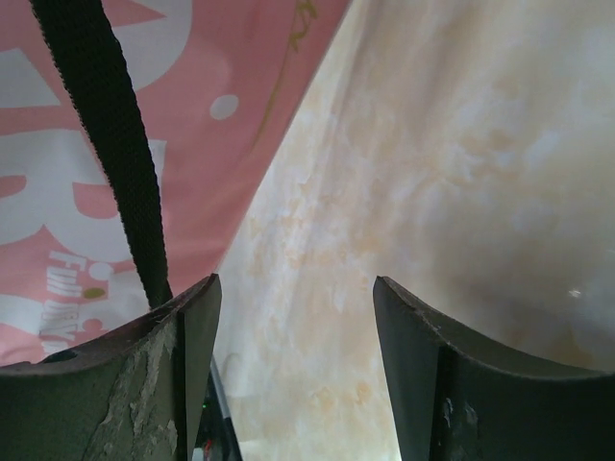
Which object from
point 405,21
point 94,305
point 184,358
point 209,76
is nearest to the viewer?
point 184,358

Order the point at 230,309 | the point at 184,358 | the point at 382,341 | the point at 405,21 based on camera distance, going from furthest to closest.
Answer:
the point at 230,309 → the point at 405,21 → the point at 382,341 → the point at 184,358

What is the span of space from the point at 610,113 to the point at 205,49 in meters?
0.139

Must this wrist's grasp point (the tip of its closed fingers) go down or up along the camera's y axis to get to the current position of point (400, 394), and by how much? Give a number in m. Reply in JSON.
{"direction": "down", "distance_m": 0.027}

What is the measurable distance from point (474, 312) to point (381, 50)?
0.147m

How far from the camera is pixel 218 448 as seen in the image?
48.9 centimetres

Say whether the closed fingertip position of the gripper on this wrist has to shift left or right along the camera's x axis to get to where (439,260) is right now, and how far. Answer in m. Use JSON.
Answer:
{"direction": "right", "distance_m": 0.057}

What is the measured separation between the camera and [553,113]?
4.43 inches

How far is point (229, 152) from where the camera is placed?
198 millimetres

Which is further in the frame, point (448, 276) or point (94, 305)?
point (94, 305)

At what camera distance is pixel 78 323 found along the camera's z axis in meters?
0.235

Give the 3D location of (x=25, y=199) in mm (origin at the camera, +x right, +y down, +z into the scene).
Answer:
(-129, -16, 170)

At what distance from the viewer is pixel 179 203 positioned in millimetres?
206

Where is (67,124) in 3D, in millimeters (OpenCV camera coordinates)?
(-98, -45, 153)

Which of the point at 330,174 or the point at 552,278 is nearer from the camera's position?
the point at 552,278

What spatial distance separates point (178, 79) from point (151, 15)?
2.6 cm

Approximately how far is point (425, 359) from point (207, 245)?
18.2cm

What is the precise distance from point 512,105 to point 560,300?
0.214 feet

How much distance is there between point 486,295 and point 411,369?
4.9cm

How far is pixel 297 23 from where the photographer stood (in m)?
0.164

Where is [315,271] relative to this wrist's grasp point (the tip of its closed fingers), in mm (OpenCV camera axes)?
(9, 6, 115)

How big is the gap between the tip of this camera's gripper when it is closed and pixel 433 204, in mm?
66

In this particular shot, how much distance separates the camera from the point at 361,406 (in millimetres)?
198

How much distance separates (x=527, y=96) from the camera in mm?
121

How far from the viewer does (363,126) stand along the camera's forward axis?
0.216 metres

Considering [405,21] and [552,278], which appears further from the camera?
[405,21]

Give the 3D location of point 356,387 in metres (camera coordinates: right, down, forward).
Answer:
(0.027, 0.084, 0.206)
